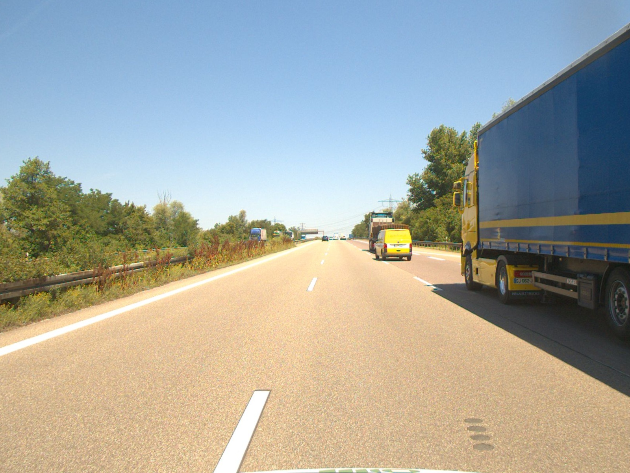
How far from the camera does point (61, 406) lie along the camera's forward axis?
5.99m

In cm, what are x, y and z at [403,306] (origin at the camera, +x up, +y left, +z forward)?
(-143, -191, 1360)

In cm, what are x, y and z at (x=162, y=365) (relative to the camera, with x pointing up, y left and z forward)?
(-146, 182, 767)

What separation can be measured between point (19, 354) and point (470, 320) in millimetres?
7136

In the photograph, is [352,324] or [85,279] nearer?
[352,324]

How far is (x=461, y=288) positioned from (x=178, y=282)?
9664 mm

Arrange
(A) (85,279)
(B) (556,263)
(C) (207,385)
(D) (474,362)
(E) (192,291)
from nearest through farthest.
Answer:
(C) (207,385)
(D) (474,362)
(B) (556,263)
(A) (85,279)
(E) (192,291)

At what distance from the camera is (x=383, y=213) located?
67330 millimetres

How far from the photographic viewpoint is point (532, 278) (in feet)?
41.0

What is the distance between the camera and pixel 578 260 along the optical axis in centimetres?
1132

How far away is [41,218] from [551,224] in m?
58.0

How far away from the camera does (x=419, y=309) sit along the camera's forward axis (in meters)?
13.0

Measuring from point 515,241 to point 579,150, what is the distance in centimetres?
362

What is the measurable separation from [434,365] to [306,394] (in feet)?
6.42

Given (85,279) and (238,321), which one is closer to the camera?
(238,321)

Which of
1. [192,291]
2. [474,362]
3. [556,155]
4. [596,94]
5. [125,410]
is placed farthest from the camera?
[192,291]

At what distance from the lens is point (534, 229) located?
12064mm

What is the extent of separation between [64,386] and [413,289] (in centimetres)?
1210

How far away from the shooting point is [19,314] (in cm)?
1211

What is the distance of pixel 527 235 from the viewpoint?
497 inches

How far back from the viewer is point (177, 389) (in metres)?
6.45

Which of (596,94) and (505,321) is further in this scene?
(505,321)

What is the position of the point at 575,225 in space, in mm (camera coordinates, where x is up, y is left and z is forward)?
(169, -4165, 10049)
